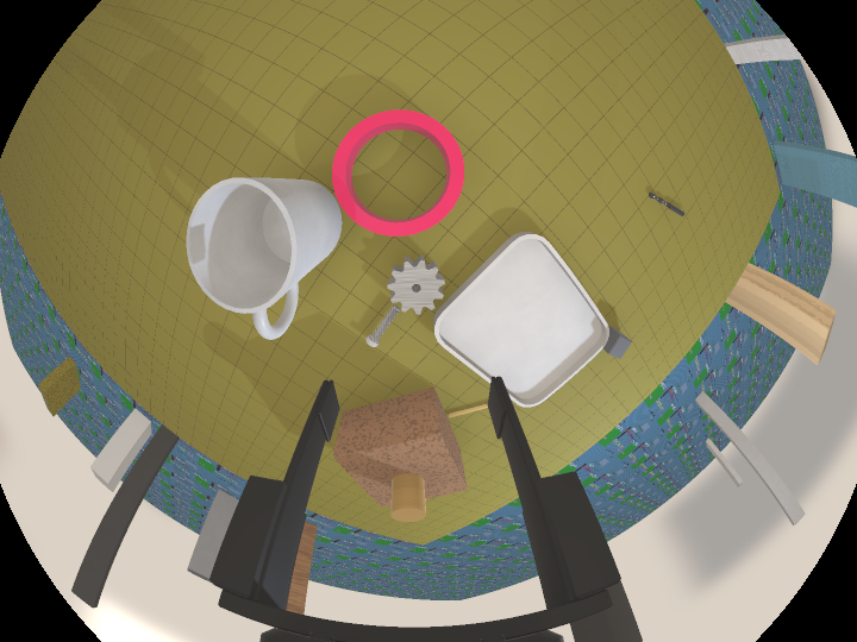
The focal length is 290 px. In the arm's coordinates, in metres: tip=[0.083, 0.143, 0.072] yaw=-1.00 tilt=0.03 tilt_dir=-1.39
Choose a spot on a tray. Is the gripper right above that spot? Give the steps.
Tray: at (523, 320)
Where the gripper would land: (410, 305)
Offset right in the picture ≈ 0.108 m
Offset up in the picture ≈ -0.025 m
Picture right, in the arm's axes = (cos(yaw), sin(yaw)) = (cos(-1.00), sin(-1.00)) = (0.540, -0.841)
Picture up, in the arm's axes = (-sin(yaw), cos(yaw)) = (0.841, 0.540)
Move = offset right × picture right + offset up × picture up = 0.108 × (0.540, -0.841) + (-0.025) × (0.841, 0.540) = (0.037, -0.104) m
New position = tip + move = (0.083, 0.143) + (0.037, -0.104) = (0.120, 0.039) m
Length of the move = √(0.037² + (-0.104)²) = 0.110 m
Lined up (within 0.02 m)? 0.110 ≥ 0.02, so no
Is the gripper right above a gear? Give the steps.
Gear: at (417, 293)
Where the gripper would land: (410, 305)
Offset right in the picture ≈ 0.006 m
Offset up in the picture ≈ 0.011 m
Picture right, in the arm's axes = (cos(yaw), sin(yaw)) = (cos(-1.00), sin(-1.00)) = (0.540, -0.841)
Picture up, in the arm's axes = (-sin(yaw), cos(yaw)) = (0.841, 0.540)
Move = offset right × picture right + offset up × picture up = 0.006 × (0.540, -0.841) + 0.011 × (0.841, 0.540) = (0.012, 0.001) m
New position = tip + move = (0.083, 0.143) + (0.012, 0.001) = (0.095, 0.144) m
Length of the move = √(0.012² + 0.001²) = 0.012 m
Lined up (within 0.02 m)? 0.012 < 0.02, so yes
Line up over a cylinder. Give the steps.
Cylinder: at (408, 497)
Where the gripper would land: (410, 305)
Offset right in the picture ≈ -0.011 m
Offset up in the picture ≈ -0.162 m
Picture right, in the arm's axes = (cos(yaw), sin(yaw)) = (cos(-1.00), sin(-1.00)) = (0.540, -0.841)
Picture up, in the arm's axes = (-sin(yaw), cos(yaw)) = (0.841, 0.540)
Move = offset right × picture right + offset up × picture up = -0.011 × (0.540, -0.841) + (-0.162) × (0.841, 0.540) = (-0.142, -0.078) m
New position = tip + move = (0.083, 0.143) + (-0.142, -0.078) = (-0.059, 0.065) m
Length of the move = √((-0.142)² + (-0.078)²) = 0.162 m
Already lined up (within 0.02 m)? 0.162 ≥ 0.02, so no
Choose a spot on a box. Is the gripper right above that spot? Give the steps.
Box: at (400, 446)
Where the gripper would land: (410, 305)
Offset right in the picture ≈ -0.015 m
Offset up in the picture ≈ -0.116 m
Picture right, in the arm's axes = (cos(yaw), sin(yaw)) = (cos(-1.00), sin(-1.00)) = (0.540, -0.841)
Picture up, in the arm's axes = (-sin(yaw), cos(yaw)) = (0.841, 0.540)
Move = offset right × picture right + offset up × picture up = -0.015 × (0.540, -0.841) + (-0.116) × (0.841, 0.540) = (-0.106, -0.050) m
New position = tip + move = (0.083, 0.143) + (-0.106, -0.050) = (-0.023, 0.093) m
Length of the move = √((-0.106)² + (-0.050)²) = 0.117 m
Lined up (within 0.02 m)? 0.117 ≥ 0.02, so no
